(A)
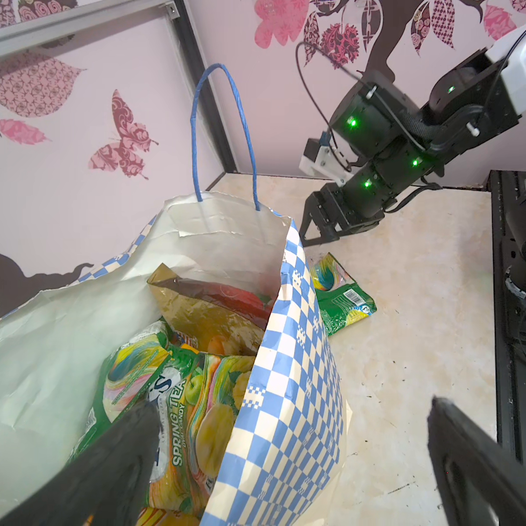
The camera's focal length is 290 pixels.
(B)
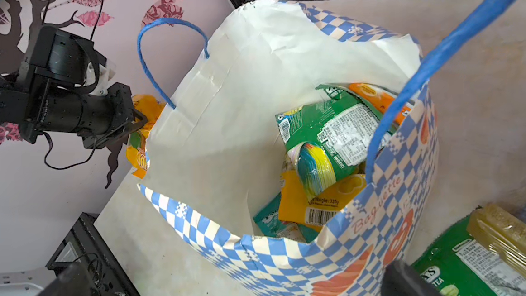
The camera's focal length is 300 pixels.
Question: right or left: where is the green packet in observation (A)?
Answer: Right.

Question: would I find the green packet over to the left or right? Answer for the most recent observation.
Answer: Right.

